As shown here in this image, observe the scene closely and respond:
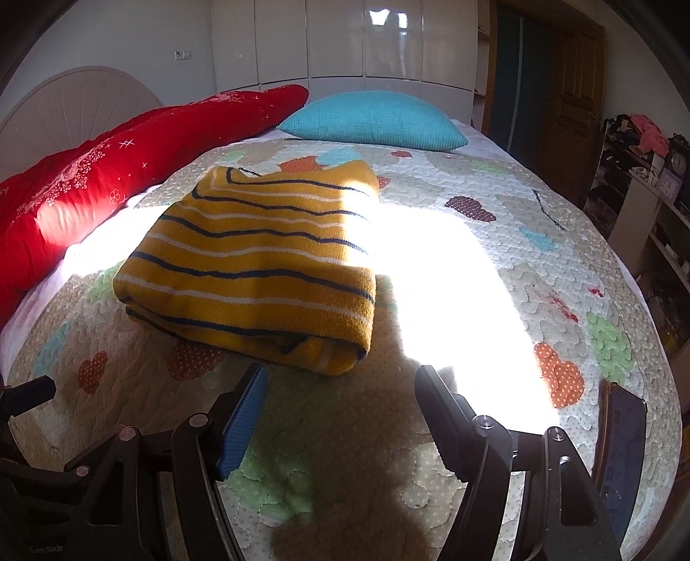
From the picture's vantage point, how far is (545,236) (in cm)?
28.0

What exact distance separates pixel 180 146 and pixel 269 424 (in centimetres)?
66.6

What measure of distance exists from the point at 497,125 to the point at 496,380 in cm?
321.3

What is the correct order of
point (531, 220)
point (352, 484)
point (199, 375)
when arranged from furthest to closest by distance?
point (531, 220)
point (199, 375)
point (352, 484)

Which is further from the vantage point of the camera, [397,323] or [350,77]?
[350,77]

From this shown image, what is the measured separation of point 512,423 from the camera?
0.132m

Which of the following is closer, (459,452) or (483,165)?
(459,452)

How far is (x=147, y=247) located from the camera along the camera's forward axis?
0.164 m

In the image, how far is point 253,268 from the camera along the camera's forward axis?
0.560ft

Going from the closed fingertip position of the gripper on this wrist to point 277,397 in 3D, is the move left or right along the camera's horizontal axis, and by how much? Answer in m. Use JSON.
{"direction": "left", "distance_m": 0.041}

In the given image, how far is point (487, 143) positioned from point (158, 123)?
3.336 ft

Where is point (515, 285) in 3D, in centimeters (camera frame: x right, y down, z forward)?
(17.1, -1.1, 21.9)

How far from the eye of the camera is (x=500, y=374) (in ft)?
0.518

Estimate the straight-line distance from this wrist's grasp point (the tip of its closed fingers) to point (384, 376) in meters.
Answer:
0.047

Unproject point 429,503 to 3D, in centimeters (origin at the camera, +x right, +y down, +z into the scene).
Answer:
(4.9, 11.3, 10.6)

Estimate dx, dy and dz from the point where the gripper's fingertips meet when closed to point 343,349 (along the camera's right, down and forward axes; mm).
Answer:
(0, -7, 18)

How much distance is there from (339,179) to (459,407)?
24.0 cm

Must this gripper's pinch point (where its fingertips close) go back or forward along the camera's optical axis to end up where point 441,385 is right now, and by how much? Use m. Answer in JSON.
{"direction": "back", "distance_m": 0.035}

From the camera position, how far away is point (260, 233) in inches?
7.53

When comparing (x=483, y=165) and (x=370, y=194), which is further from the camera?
(x=483, y=165)

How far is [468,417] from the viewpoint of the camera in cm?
7.6

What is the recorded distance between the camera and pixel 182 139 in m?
0.486

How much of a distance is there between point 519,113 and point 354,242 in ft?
10.838

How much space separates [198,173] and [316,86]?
5.798 feet

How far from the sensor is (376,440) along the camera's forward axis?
135mm

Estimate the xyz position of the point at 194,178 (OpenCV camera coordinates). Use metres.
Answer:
(-0.303, -0.246, 0.449)

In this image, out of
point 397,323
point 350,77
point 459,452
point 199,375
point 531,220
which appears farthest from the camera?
point 350,77
